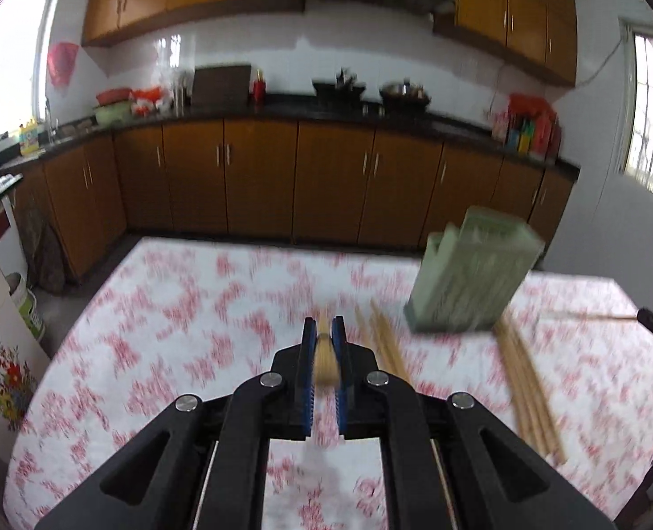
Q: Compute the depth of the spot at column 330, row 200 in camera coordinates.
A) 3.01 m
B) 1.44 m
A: B
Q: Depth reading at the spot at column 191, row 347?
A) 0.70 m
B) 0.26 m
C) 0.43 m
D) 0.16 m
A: B
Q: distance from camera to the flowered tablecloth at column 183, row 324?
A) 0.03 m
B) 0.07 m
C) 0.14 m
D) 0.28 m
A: D
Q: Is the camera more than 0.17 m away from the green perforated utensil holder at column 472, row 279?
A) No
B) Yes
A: B
